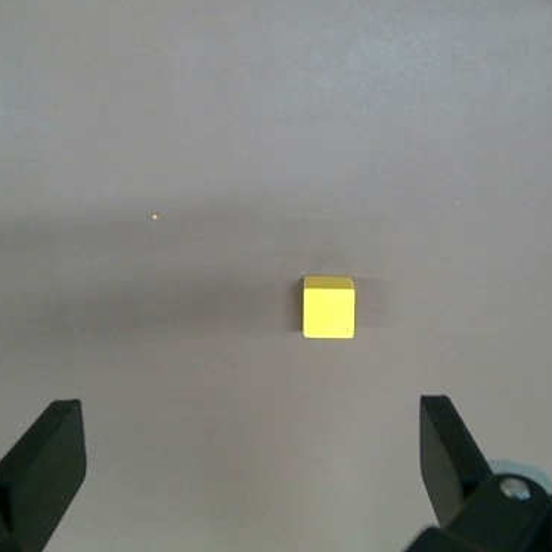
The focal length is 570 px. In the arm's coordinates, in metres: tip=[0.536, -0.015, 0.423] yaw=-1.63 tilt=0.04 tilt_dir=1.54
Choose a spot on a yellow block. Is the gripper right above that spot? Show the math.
Yellow block: pixel (326, 294)
Going straight down, the gripper lands at: (290, 208)
Offset right in the image: about 0.035 m
Offset up in the image: about -0.077 m
Image right, in the arm's axes = (cos(yaw), sin(yaw)) = (cos(-1.63), sin(-1.63)) = (-0.059, -0.998)
Image up, in the arm's axes = (-sin(yaw), cos(yaw)) = (0.998, -0.059)
Move = offset right * image right + offset up * image up = 0.035 * (-0.059, -0.998) + (-0.077) * (0.998, -0.059) = (-0.079, -0.030) m
Goal = tip + move = (0.536, -0.015) + (-0.079, -0.030) = (0.457, -0.045) m
Distance to move = sqrt((-0.079)^2 + (-0.030)^2) = 0.085 m
Lined up (within 0.02 m)? 0.085 >= 0.02, so no
